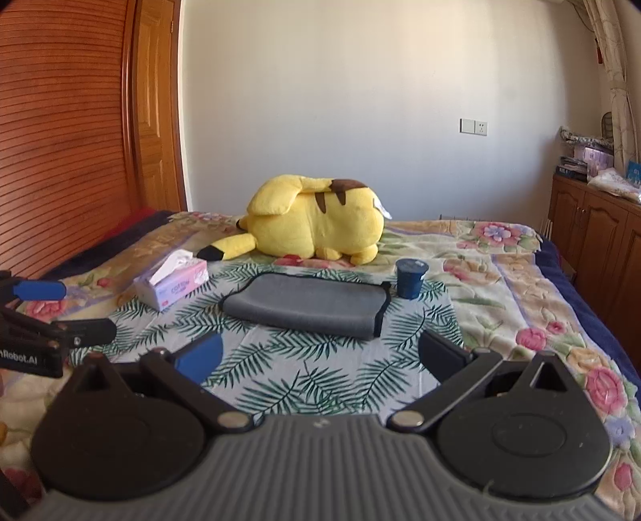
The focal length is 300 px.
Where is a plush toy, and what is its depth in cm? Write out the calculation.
Pixel: (305, 217)
Endpoints: (293, 254), (295, 176)
Span in pixels = sqrt((295 - 293)^2 + (254 - 176)^2) = 78 px
Actual span ≈ 21.2 cm
Depth = focal length * actual span / span in pixels = 300 * 21.2 / 78 = 81.5 cm
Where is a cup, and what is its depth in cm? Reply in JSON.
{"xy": [410, 270], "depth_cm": 55.0}
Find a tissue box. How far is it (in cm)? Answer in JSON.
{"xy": [192, 275], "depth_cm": 58.5}
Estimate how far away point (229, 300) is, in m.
0.513
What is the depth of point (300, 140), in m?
1.662
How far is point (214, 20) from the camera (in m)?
1.386
